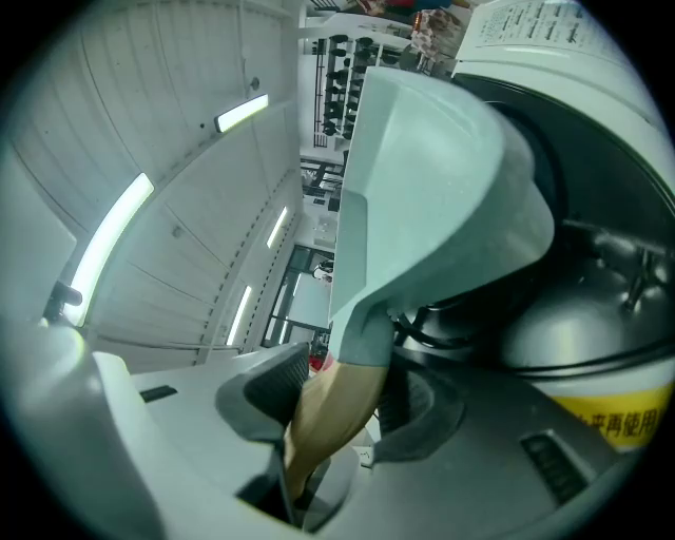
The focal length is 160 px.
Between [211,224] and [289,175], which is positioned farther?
[289,175]

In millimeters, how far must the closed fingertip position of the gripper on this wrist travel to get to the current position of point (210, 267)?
2911

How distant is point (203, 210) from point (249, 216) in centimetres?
123.1

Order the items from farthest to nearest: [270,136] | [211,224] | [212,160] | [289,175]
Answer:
[289,175] > [270,136] > [211,224] > [212,160]

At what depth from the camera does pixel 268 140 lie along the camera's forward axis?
2.526m

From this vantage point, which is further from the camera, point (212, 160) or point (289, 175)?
point (289, 175)

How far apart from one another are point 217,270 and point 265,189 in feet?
6.601

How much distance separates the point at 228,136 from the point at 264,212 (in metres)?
1.878

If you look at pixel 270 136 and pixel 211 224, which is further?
pixel 270 136

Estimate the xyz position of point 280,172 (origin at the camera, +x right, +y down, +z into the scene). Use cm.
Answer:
(-136.3, -237.0, 345.4)

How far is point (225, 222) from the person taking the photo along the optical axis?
7.483ft

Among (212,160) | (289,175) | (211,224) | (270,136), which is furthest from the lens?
(289,175)

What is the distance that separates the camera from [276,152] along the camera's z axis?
2.966m

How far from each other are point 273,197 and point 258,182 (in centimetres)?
71.2

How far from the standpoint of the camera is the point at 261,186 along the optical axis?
2.951 metres

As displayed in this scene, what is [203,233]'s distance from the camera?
186.5 cm

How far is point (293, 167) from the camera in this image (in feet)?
12.822

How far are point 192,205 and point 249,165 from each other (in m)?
1.351

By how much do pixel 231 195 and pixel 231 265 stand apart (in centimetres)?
130.3

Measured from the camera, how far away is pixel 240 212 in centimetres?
262.5

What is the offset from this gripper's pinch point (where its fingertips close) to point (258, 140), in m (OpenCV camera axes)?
(-1.383, -2.379, 2.161)

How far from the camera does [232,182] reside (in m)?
2.122

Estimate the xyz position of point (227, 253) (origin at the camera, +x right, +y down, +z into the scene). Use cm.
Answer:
(-196.4, -27.5, 256.6)

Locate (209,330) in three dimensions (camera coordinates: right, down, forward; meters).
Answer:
(-2.231, 1.096, 2.283)

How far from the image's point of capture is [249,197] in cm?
273.0
